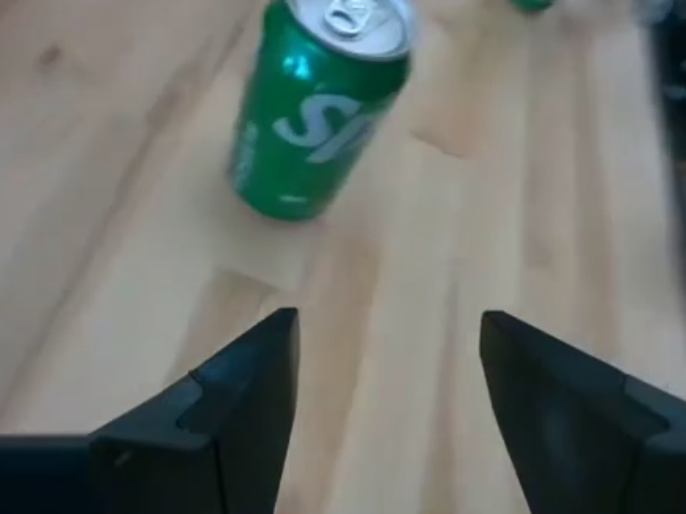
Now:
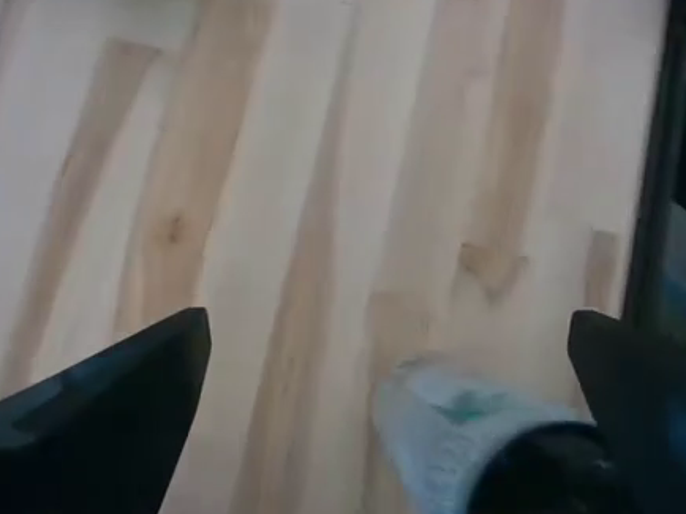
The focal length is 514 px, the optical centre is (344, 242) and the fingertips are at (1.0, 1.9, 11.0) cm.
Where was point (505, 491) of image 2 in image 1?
out of view
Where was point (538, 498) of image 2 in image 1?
out of view
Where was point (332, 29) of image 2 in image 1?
[436, 284]
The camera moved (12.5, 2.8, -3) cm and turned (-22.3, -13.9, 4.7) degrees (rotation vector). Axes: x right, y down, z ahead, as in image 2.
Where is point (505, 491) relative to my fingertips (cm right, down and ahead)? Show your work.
Same point in image 1: out of view, so can't triangulate
Estimated depth ≈ 12.6 cm
Right of the camera = (x − centre x) × depth ÷ focal length = (505 − 344) × 12.6 ÷ 514 = 3.9 cm
Down from the camera = (y − centre y) × depth ÷ focal length = (491 − 242) × 12.6 ÷ 514 = 6.1 cm
Offset = (right, down, depth) − fingertips = (3.9, 6.1, 12.6) − (1.0, 1.9, 11.0) = (2.9, 4.2, 1.6) cm
Would the fingertips close on that exact spot? no
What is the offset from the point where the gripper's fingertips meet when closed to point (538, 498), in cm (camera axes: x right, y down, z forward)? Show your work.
Same point in image 1: out of view, so can't triangulate
Estimated depth ≈ 12.4 cm
Right of the camera = (x − centre x) × depth ÷ focal length = (538 − 344) × 12.4 ÷ 514 = 4.7 cm
Down from the camera = (y − centre y) × depth ÷ focal length = (498 − 242) × 12.4 ÷ 514 = 6.2 cm
Offset = (right, down, depth) − fingertips = (4.7, 6.2, 12.4) − (1.0, 1.9, 11.0) = (3.7, 4.3, 1.4) cm
Would the fingertips close on that exact spot? no
